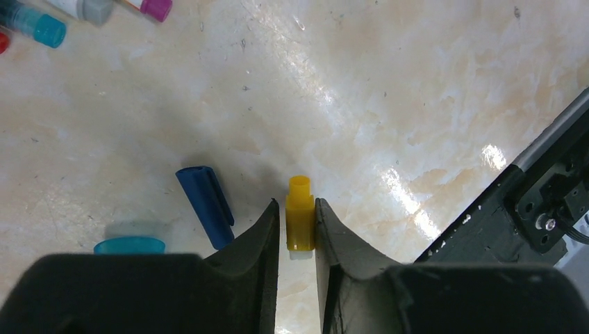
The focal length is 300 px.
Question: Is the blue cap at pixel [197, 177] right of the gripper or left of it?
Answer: left

